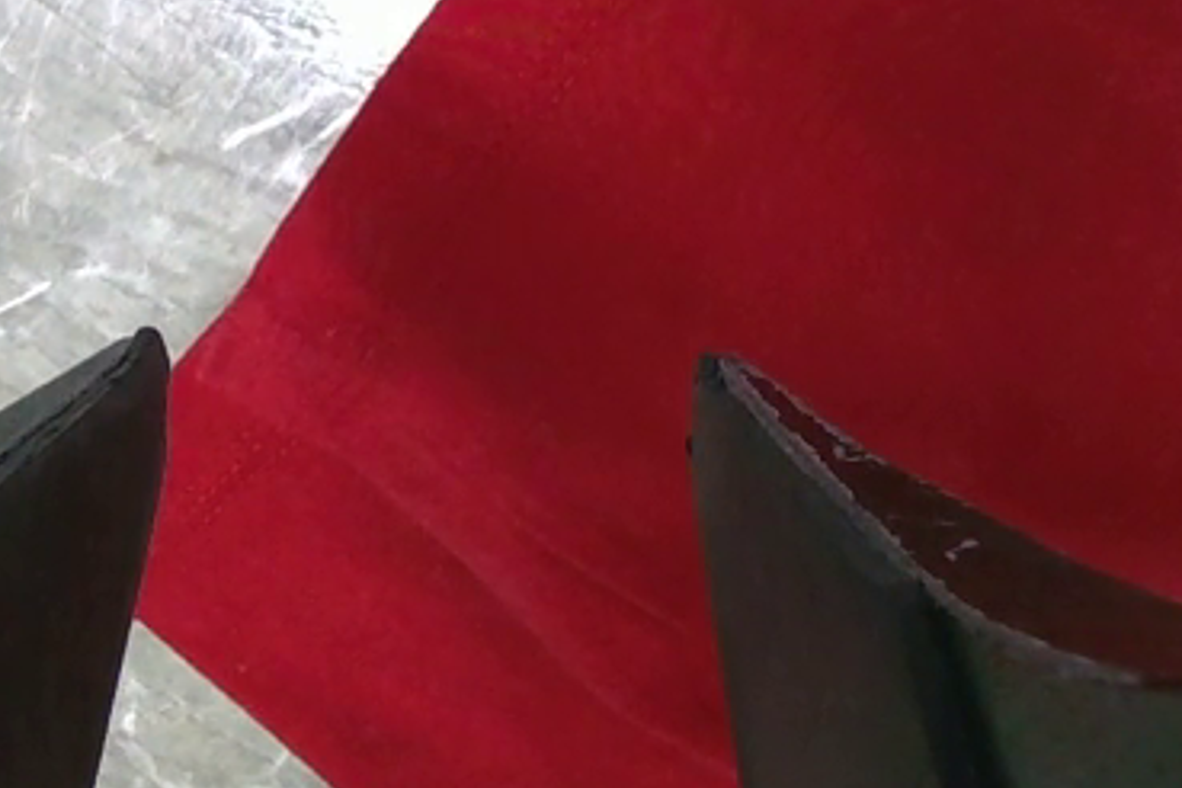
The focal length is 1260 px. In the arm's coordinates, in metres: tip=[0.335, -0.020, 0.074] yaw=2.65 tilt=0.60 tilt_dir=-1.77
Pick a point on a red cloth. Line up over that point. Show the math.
Red cloth: at (882, 65)
Spot straight below the gripper: (518, 221)
Error right in the image ≈ 0.055 m
Error up in the image ≈ 0.029 m
Image right, in the arm's axes = (cos(yaw), sin(yaw)) = (cos(2.65), sin(2.65)) = (-0.882, 0.472)
Image up, in the arm's axes = (-sin(yaw), cos(yaw)) = (-0.472, -0.882)
Move = error right · image right + error up · image up = 0.055 · (-0.882, 0.472) + 0.029 · (-0.472, -0.882) = (-0.062, 0.000) m
New position = tip + move = (0.335, -0.020) + (-0.062, 0.000) = (0.273, -0.020) m
Length of the move = √((-0.062)² + 0.000²) = 0.062 m
Lined up before moving (within 0.02 m)? 0.062 ≥ 0.02, so no
